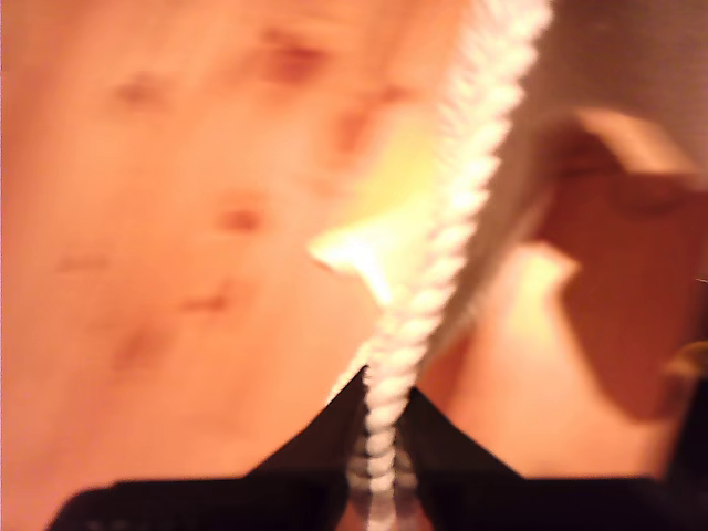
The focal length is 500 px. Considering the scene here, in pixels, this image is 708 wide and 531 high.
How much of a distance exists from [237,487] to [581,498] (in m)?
0.038

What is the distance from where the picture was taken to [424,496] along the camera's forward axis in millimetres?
80

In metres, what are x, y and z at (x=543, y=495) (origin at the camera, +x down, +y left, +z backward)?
(0.024, -0.019, -0.055)

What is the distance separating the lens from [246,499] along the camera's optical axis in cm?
5.5

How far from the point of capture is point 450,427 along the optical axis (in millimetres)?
96

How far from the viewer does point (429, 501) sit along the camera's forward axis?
7.7 centimetres

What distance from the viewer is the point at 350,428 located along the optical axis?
96mm

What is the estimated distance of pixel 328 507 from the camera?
0.238 feet

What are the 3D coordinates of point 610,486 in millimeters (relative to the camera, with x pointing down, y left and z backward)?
(24, -27, -56)

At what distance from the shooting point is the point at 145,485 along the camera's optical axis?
0.192 feet

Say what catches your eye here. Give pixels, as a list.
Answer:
- corded hem (444, 220)

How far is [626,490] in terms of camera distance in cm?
5.5
